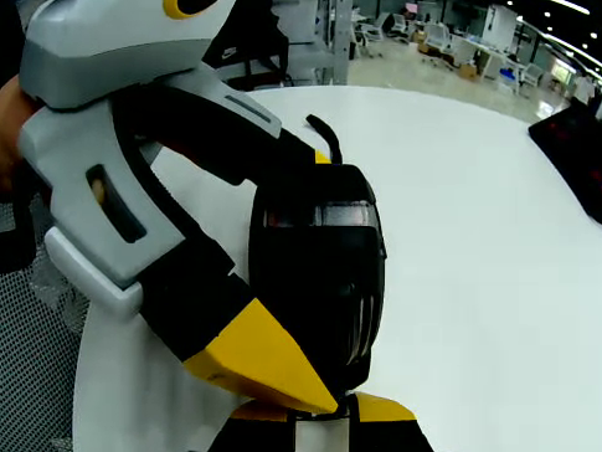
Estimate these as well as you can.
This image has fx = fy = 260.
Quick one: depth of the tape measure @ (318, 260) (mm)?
About 82 mm from the camera.
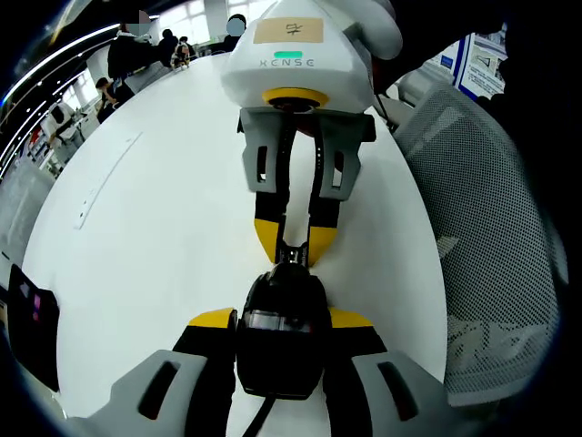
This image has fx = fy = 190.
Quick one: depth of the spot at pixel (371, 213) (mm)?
About 211 mm from the camera.
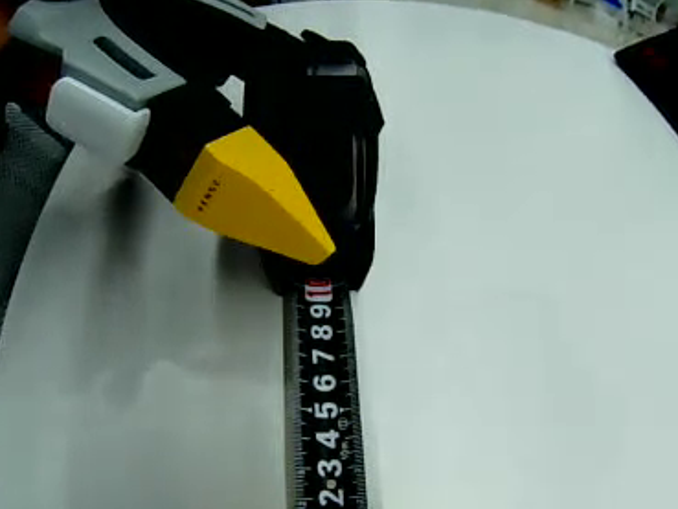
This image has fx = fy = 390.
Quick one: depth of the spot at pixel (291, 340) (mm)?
About 135 mm from the camera.
